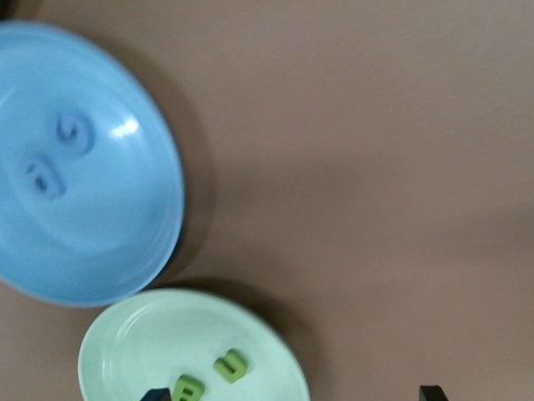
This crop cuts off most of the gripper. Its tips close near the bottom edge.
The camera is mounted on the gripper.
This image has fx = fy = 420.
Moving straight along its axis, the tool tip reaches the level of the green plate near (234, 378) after 0.175 m.
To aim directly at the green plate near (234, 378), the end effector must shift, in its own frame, down.
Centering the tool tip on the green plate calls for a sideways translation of 0.062 m left.
